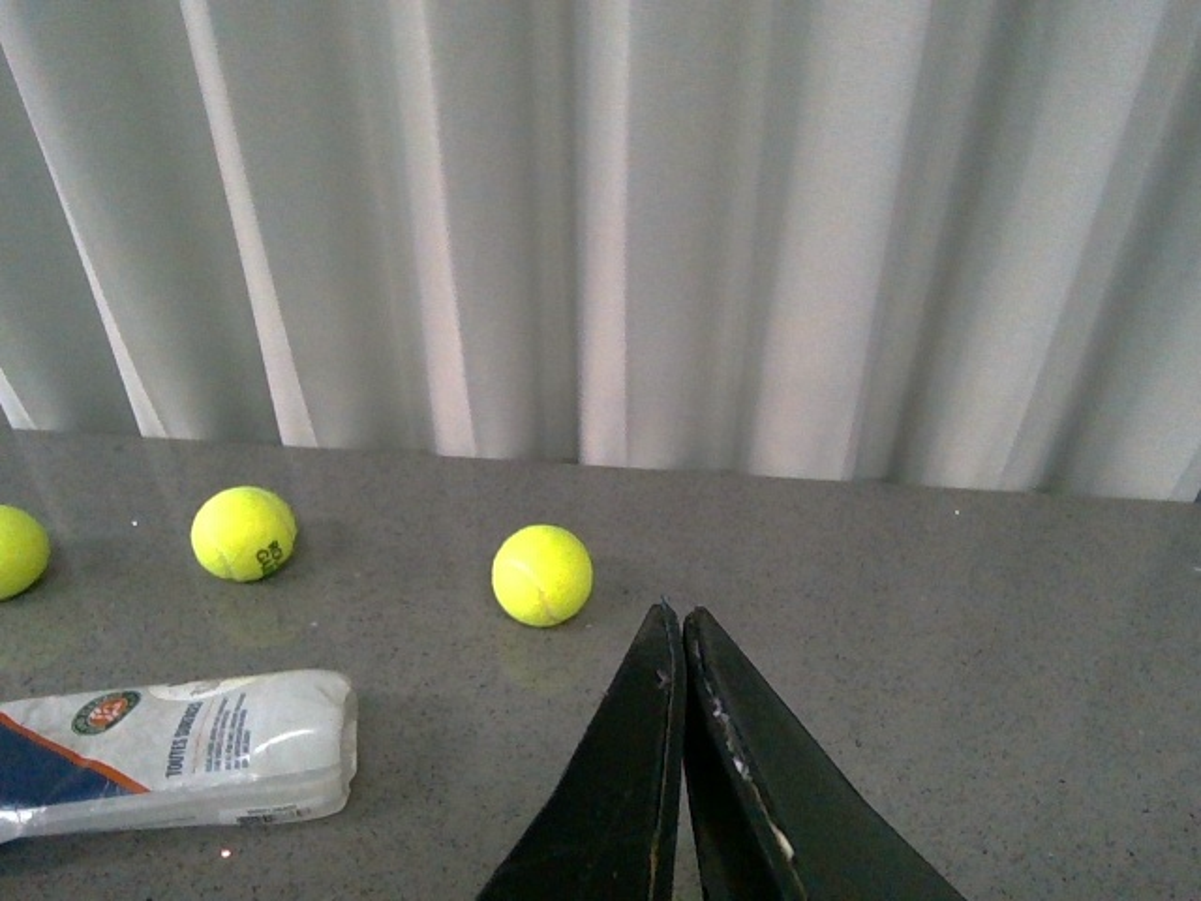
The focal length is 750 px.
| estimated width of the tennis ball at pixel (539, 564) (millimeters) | 67 |
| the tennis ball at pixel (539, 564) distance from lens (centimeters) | 48.9 |
